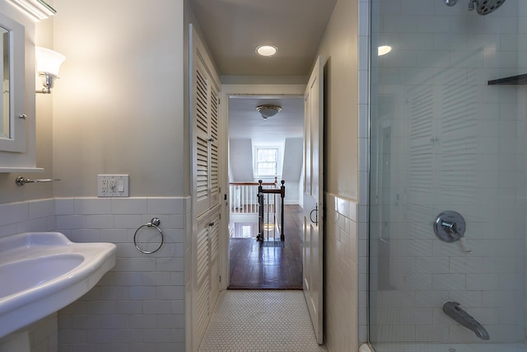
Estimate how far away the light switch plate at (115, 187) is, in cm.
136.9
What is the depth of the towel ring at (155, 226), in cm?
136.7
